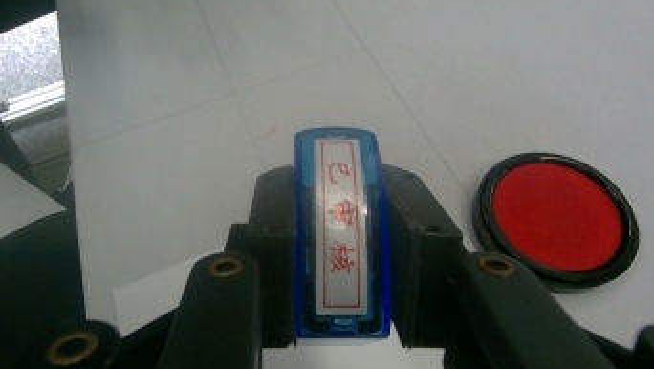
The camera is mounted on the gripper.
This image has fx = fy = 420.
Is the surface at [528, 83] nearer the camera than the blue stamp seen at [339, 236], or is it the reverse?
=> The blue stamp seen at [339, 236].
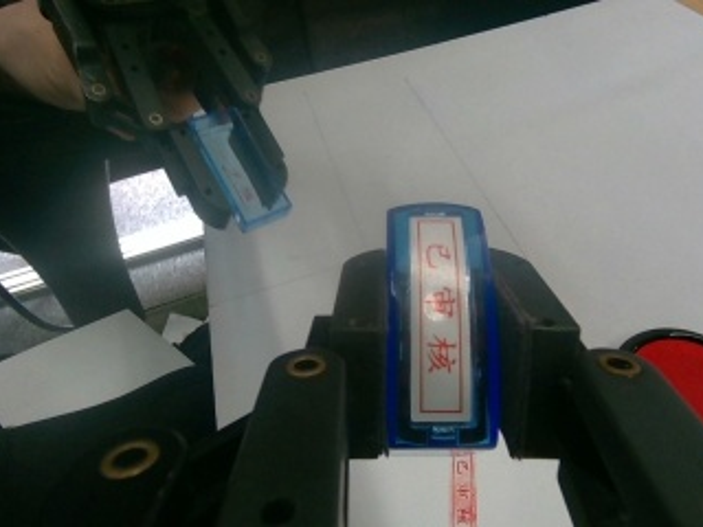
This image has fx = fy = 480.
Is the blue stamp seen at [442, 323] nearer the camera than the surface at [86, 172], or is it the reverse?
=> The blue stamp seen at [442, 323].
